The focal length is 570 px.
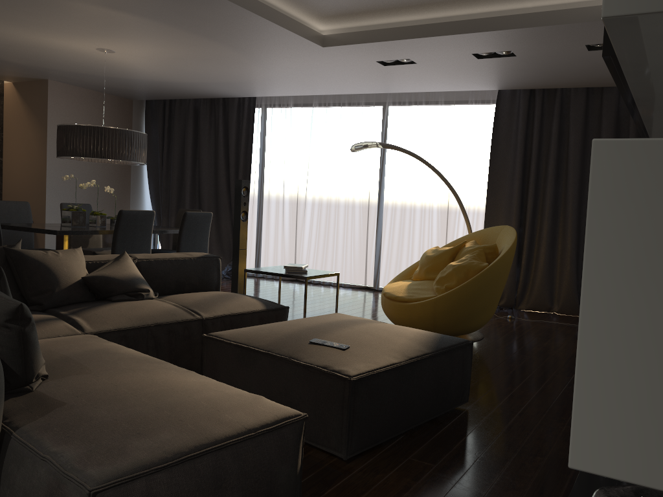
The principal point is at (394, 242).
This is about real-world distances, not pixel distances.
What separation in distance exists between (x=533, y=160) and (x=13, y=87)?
6827 mm

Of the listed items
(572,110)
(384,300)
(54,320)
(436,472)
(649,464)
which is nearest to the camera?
(649,464)

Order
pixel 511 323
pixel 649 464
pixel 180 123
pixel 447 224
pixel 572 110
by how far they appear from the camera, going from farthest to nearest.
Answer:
1. pixel 180 123
2. pixel 447 224
3. pixel 572 110
4. pixel 511 323
5. pixel 649 464

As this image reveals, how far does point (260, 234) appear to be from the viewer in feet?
26.9

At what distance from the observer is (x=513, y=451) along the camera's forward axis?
265cm

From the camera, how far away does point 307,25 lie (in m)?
5.04

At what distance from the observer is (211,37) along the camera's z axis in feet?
16.3

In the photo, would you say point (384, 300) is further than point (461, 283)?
Yes

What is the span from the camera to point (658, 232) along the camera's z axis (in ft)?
0.71

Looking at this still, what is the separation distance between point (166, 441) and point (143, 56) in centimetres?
520

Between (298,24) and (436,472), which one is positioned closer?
(436,472)

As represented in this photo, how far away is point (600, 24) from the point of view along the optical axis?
4.10m

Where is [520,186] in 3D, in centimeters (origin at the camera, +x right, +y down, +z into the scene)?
(143, -64, 645)

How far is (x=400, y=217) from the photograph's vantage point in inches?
293

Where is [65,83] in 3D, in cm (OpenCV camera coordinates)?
(-430, -208, 744)

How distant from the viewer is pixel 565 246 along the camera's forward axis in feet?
20.8

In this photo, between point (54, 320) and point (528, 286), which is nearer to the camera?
point (54, 320)

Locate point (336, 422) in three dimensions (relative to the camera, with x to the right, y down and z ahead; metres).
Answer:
(-0.25, 0.76, 2.41)

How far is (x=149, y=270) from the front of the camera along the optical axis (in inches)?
155

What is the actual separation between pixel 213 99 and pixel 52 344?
21.0ft

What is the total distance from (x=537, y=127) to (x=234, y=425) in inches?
212

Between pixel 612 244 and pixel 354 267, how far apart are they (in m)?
7.47

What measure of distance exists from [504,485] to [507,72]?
4274 mm
